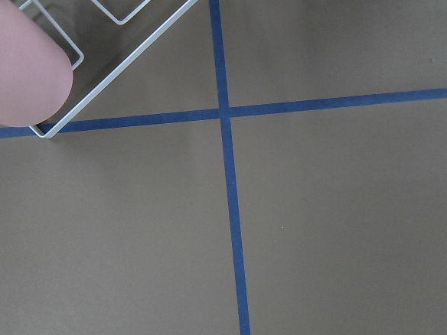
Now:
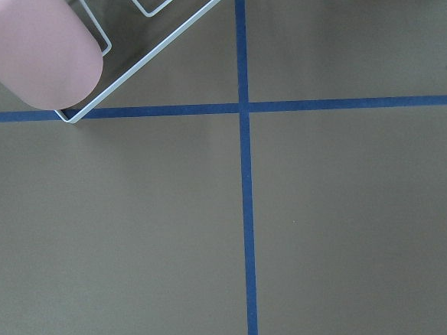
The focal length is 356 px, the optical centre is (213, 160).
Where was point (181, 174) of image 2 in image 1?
[163, 184]
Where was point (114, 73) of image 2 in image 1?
[88, 85]
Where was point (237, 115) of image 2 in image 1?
[218, 120]
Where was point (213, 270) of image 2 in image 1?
[202, 281]
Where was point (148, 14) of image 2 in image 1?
[120, 21]
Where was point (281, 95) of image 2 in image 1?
[262, 98]
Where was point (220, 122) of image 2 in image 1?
[201, 129]
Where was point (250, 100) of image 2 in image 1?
[231, 105]
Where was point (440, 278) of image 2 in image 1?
[435, 277]
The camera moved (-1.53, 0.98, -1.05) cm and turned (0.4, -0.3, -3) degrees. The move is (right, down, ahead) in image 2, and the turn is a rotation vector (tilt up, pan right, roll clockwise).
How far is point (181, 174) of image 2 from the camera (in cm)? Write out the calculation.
Same point in image 1: (163, 184)
Lens distortion: small
Without the rotation = (163, 184) rotated by (-0.4, 0.3, 3) degrees = (164, 184)
Shift in x = 164 - 181 = -17 px
Pixels from centre = 164 - 213 = -49 px
Depth = (focal length * move right - pixels from centre * move ahead) / shift = (356 * (-1.53) - (-49) * (-1.05)) / (-17) = (-544.68 - 51.45) / (-17) = -596.13 / (-17) = 35.1 cm
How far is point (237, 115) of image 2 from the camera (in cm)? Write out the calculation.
Same point in image 1: (218, 120)
Lens distortion: small
Without the rotation = (218, 120) rotated by (-0.4, 0.3, 3) degrees = (222, 123)
Shift in x = 222 - 237 = -15 px
Pixels from centre = 222 - 213 = 9 px
Depth = (focal length * move right - pixels from centre * move ahead) / shift = (356 * (-1.53) - 9 * (-1.05)) / (-15) = (-544.68 - (-9.45)) / (-15) = -535.23 / (-15) = 35.7 cm
